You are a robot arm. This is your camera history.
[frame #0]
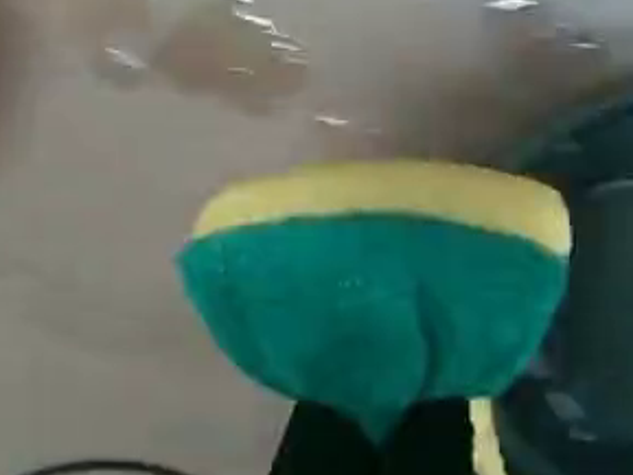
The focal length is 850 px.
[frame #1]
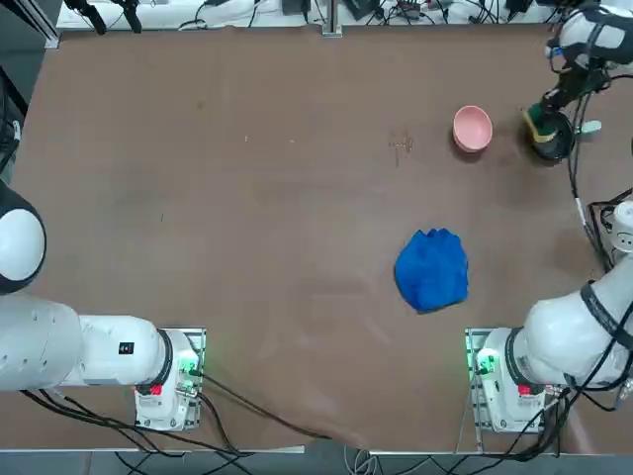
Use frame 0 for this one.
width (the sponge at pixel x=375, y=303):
6.2 centimetres
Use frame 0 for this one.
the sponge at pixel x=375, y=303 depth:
13.8 centimetres
